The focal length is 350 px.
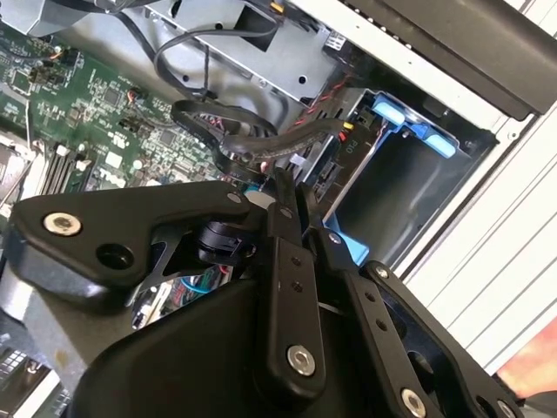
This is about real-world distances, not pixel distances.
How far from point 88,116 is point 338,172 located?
0.817 ft

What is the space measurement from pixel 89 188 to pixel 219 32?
214 mm

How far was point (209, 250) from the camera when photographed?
11.2cm

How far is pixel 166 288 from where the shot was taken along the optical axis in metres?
0.35

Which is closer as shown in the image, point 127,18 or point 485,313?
point 127,18

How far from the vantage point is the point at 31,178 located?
13.13 inches

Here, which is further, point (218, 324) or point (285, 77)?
point (285, 77)

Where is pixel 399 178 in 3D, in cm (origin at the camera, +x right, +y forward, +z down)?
(8.9, 25.0, -2.1)

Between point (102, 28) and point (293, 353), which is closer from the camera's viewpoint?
point (293, 353)

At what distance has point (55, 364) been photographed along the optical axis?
0.07 m

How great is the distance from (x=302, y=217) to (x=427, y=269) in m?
0.28

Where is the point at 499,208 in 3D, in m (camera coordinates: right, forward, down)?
(0.223, 0.342, 0.001)

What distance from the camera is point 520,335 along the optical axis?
0.40 meters

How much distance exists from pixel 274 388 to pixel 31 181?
0.37 m

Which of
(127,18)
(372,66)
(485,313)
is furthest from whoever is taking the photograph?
(485,313)

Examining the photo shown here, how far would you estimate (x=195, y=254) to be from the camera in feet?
0.37

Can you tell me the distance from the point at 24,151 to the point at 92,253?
12.94 inches

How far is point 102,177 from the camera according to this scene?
0.33m

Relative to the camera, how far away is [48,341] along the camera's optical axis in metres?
0.07

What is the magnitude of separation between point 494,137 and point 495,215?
0.22 metres

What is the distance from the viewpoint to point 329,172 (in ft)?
0.63

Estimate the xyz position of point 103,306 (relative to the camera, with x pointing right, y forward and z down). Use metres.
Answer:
(-0.035, 0.070, 0.020)

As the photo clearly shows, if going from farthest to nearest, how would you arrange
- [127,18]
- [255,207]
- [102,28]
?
[102,28]
[127,18]
[255,207]
